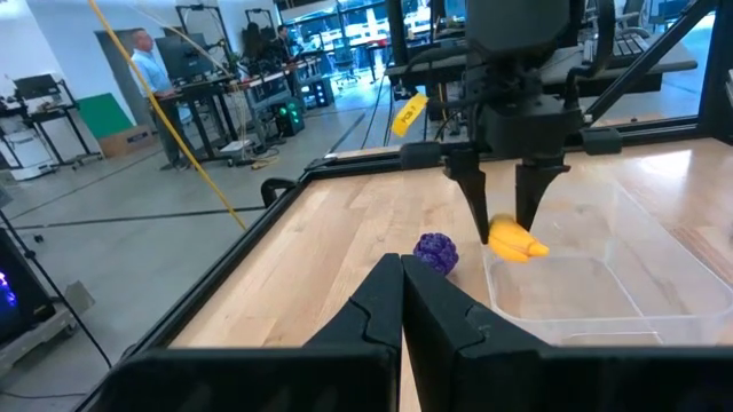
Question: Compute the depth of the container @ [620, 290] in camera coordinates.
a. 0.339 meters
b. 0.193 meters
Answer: a.

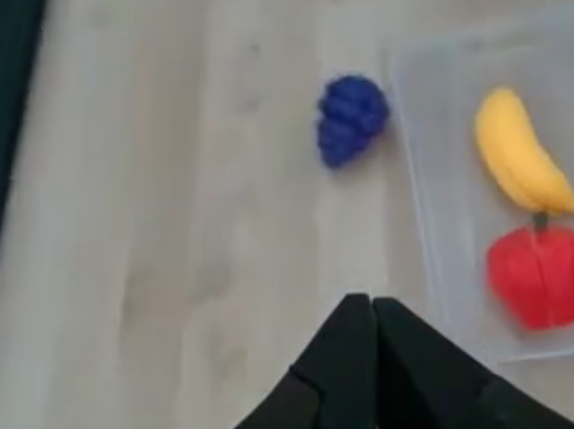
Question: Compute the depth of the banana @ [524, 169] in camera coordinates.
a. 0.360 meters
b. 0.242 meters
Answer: a.

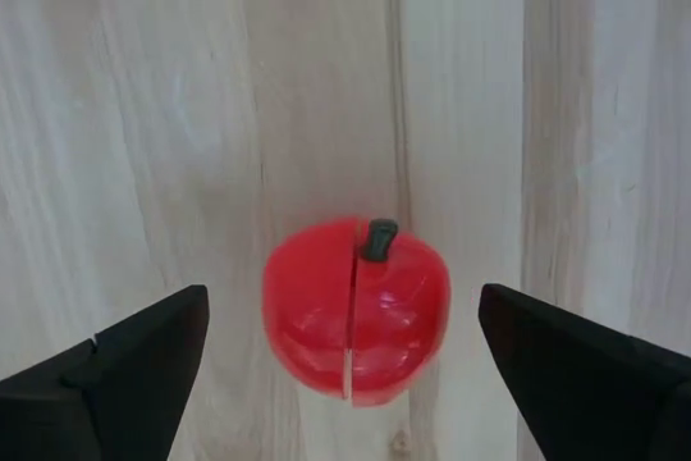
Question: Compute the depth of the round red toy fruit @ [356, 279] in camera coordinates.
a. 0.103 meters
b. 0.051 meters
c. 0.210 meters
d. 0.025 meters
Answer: a.

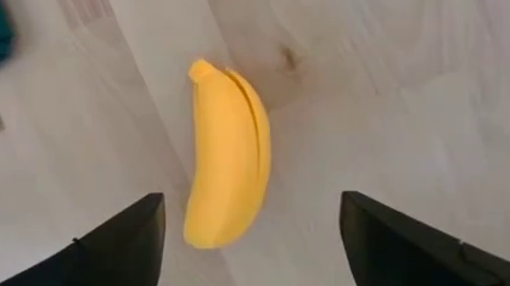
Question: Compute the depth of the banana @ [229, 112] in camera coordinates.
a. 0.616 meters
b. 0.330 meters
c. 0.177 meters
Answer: c.

